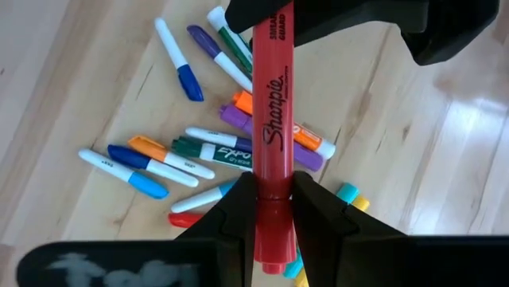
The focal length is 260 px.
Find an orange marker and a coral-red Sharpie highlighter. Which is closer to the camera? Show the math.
Orange marker: pixel (306, 138), depth ~ 26.9 cm
Coral-red Sharpie highlighter: pixel (273, 32), depth ~ 10.5 cm
Comparison: 10.5 < 26.9
Answer: coral-red Sharpie highlighter
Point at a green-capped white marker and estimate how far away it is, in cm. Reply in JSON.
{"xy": [237, 45], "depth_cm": 25.1}
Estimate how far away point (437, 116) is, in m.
0.323
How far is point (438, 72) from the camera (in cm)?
32.0
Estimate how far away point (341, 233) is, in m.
0.060
